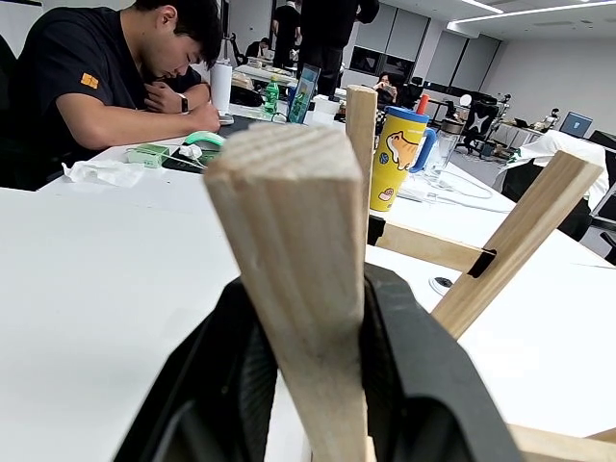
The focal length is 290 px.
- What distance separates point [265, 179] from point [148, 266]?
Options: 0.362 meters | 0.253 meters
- 0.362 meters
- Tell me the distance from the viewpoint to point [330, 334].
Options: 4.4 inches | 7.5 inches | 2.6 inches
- 2.6 inches
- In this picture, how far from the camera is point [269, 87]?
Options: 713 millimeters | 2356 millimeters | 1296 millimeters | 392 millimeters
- 1296 millimeters
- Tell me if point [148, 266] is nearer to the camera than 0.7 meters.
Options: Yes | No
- Yes
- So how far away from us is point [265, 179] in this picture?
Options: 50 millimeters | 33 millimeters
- 50 millimeters
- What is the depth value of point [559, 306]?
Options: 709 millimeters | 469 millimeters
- 469 millimeters
